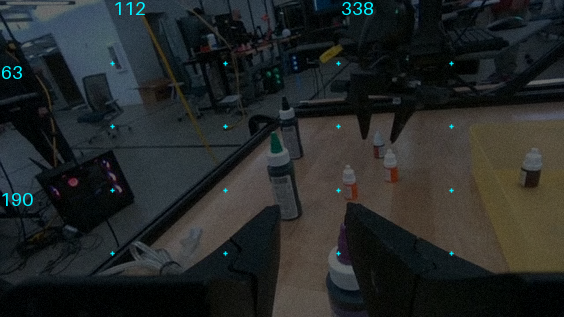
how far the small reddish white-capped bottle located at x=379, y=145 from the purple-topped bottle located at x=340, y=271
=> Just about 33.3 cm.
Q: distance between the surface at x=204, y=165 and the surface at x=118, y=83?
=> 362.4 cm
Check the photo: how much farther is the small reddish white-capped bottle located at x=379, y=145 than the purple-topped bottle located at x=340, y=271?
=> Around 28.9 cm, I think.
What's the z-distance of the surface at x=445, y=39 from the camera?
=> I'd estimate 58.5 cm.
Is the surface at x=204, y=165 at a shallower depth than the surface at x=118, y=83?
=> Yes.
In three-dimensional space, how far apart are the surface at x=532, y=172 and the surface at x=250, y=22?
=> Approximately 443.9 cm.
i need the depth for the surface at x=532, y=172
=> 34.5 cm, roughly.
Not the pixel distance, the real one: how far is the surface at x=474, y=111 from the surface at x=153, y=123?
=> Roughly 476.0 cm in a straight line.
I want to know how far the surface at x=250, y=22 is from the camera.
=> Roughly 419.1 cm.
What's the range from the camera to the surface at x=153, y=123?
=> I'd say 460.9 cm.
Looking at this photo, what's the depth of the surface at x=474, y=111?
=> 60.8 cm, roughly.
